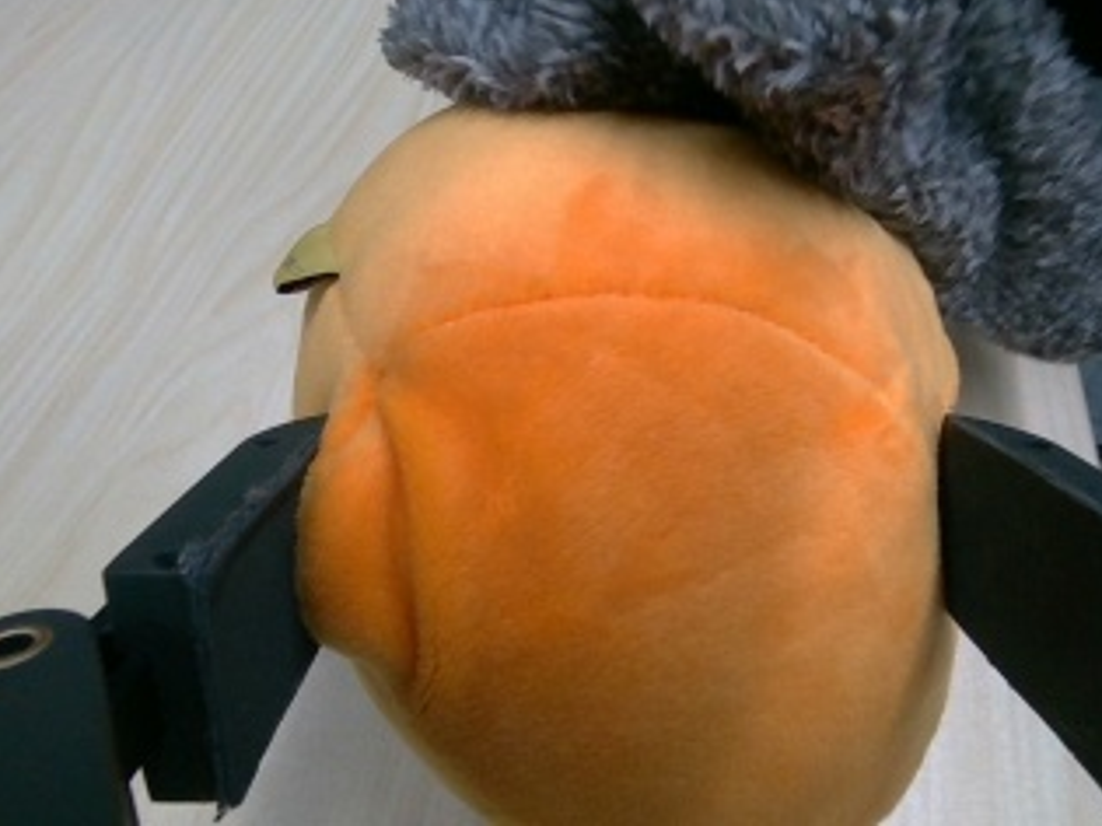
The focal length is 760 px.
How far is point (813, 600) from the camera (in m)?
0.076
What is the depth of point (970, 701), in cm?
16.0
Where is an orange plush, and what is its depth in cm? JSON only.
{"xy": [627, 365], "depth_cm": 7.5}
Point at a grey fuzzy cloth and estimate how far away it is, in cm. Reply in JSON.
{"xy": [907, 85], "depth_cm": 9.8}
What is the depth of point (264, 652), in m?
0.075
